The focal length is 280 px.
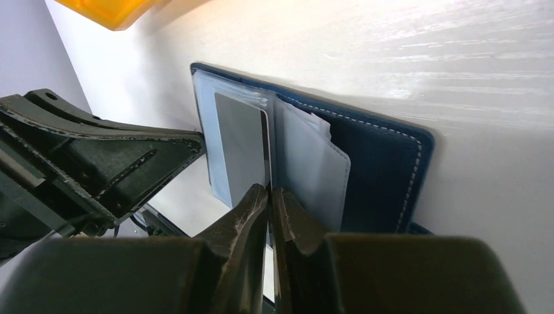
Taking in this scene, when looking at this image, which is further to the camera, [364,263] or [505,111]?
[505,111]

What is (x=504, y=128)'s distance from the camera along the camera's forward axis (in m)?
0.08

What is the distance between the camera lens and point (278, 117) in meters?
0.15

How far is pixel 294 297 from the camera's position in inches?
2.55

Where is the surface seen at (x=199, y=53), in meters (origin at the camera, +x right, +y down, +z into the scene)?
(-0.050, -0.068, 0.187)

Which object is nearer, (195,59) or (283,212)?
(283,212)

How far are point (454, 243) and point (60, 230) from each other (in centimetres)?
21.3

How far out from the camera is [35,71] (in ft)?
1.70

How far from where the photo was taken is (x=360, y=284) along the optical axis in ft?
0.10

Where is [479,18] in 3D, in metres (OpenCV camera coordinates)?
(0.057, -0.038, 0.078)

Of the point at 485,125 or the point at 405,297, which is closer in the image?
the point at 405,297

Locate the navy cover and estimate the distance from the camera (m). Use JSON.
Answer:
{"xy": [375, 170], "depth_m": 0.115}

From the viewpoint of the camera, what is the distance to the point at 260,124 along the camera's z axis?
15.2cm

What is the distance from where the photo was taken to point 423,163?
0.331 ft

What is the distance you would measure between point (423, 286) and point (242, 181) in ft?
0.53

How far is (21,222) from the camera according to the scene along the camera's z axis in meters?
0.18

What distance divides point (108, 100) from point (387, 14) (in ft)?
1.43

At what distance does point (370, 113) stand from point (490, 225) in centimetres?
5.7
